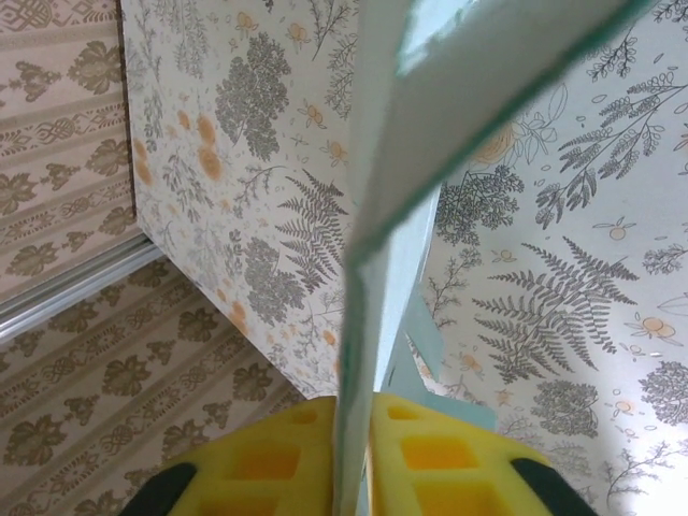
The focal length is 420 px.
i need the depth for the spot at <98, 208>
Report lengths in centimeters. Roughly is fine. Maybe 65 centimetres.
The spot at <659, 111> vs the spot at <427, 277>: is the first one farther from the camera? (yes/no) no
is the spot at <509, 226> further away than 20 centimetres from cam
(yes/no) yes
whether the spot at <653, 27> is farther from the viewer than the spot at <339, 194>
(yes/no) no
Distance of the spot at <98, 208> relative to the spot at <339, 194>? Report lengths in centimeters. Roughly is fine. About 46 centimetres apart.
Please report the distance between the lens and the spot at <449, 277>. Report lengths in centimeters. Roughly is fine. The depth is 35 centimetres.
How much is the distance from the spot at <449, 277> to the spot at <653, 27>? Report lengths in centimeters. Roughly is fine. Around 21 centimetres.
